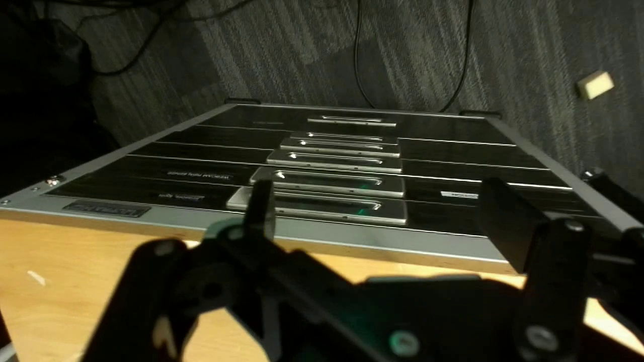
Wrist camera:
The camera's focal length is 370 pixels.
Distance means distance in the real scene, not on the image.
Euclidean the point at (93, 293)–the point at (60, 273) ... 2 inches
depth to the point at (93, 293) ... 18 inches
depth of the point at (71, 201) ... 18 inches
